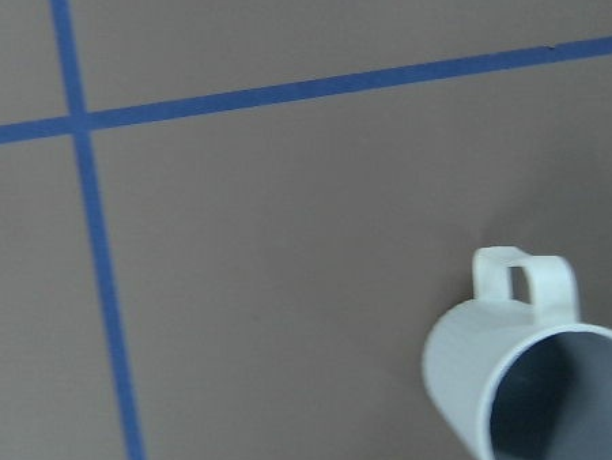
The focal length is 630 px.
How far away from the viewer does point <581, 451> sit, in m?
Somewhere near 0.309 meters.
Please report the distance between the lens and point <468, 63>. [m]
Around 0.352 meters.
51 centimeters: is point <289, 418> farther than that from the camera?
no
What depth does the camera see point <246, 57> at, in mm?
Roughly 342 millimeters from the viewpoint.
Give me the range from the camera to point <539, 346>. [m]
I'd say 0.355 meters.
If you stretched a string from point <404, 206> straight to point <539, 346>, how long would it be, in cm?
Best guess: 10.5 centimeters.
